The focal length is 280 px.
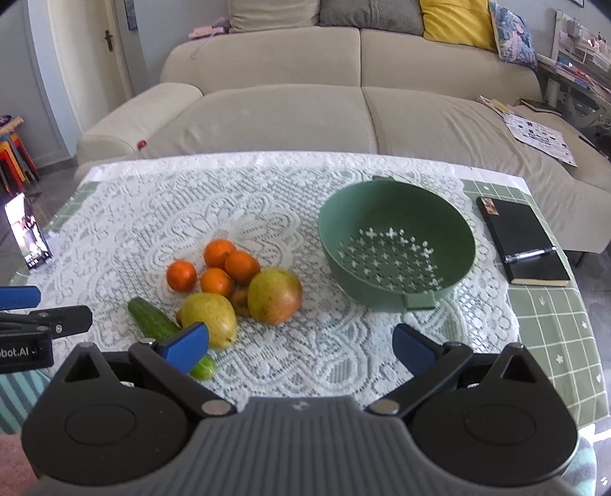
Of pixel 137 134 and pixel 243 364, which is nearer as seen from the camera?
pixel 243 364

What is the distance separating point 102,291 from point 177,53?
133.1 cm

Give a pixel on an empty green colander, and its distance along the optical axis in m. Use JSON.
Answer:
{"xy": [397, 244], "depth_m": 0.420}

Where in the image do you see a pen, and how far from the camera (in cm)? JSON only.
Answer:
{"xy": [529, 255], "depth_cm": 36.6}

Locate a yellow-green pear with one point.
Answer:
[208,319]

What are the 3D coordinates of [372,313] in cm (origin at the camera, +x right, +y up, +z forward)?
(8.9, -7.0, 34.5)

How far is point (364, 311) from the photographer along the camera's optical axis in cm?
34.8

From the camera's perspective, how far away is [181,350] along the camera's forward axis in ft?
0.34

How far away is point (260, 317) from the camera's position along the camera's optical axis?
311 millimetres

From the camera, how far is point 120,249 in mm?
448

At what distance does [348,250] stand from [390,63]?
3.565ft

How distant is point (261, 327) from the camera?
341mm

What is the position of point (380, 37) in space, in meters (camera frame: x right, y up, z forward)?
(0.355, 0.986, 0.967)

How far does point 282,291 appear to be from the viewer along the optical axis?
310 mm

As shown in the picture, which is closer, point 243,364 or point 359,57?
point 243,364

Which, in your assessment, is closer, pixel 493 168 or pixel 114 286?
pixel 114 286

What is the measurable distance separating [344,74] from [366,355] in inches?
47.08

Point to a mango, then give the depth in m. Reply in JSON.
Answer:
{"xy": [274, 296], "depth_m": 0.307}

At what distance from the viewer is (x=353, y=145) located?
26.88 inches

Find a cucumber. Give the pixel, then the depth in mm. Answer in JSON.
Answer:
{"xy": [153, 324], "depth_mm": 303}

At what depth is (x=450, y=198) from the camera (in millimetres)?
496

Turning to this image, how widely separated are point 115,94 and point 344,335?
3220 millimetres
